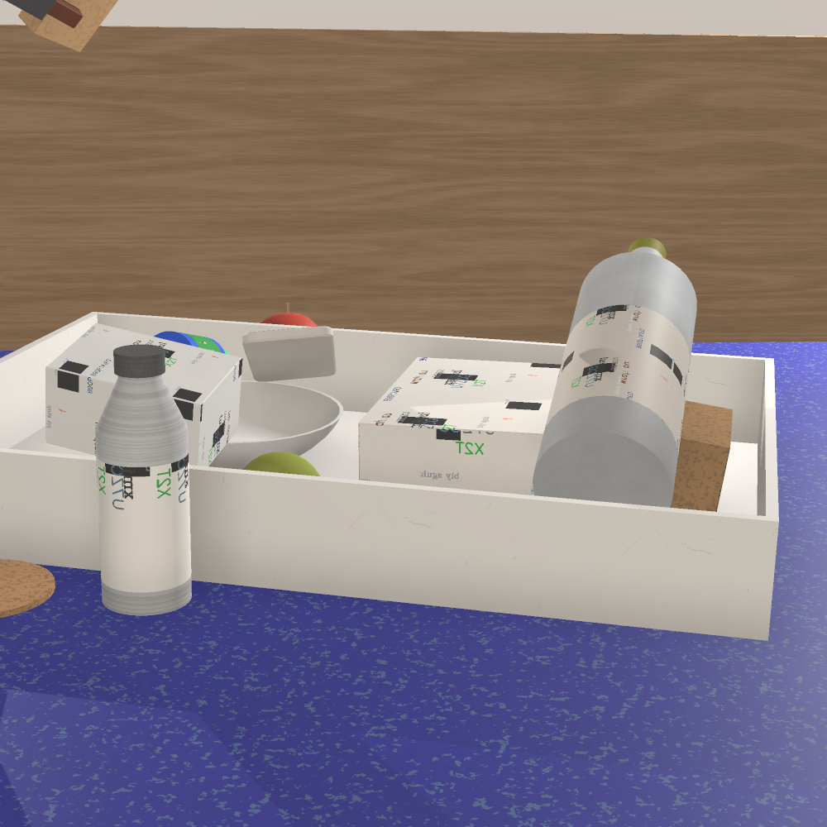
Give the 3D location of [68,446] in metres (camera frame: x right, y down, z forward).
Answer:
(-0.246, 0.023, 1.089)

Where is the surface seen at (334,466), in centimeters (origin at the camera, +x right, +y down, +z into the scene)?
(-6.2, 4.2, 119.5)

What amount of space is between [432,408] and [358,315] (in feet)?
1.976

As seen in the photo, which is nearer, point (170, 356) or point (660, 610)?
point (660, 610)

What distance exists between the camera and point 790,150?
1.738m

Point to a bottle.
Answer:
(143, 489)

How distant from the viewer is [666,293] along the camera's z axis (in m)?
1.085

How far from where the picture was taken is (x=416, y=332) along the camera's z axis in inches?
68.66

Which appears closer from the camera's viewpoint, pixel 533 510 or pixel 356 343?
pixel 533 510

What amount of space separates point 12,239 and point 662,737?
1.095 m

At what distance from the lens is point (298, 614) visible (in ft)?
3.051

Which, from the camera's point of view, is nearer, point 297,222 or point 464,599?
point 464,599

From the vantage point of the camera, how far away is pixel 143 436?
0.893m

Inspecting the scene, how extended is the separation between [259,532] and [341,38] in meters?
0.834

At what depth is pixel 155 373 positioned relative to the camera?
2.948 ft

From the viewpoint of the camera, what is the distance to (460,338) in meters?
1.307

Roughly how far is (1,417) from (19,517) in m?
0.234

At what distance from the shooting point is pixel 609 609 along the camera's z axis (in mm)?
922
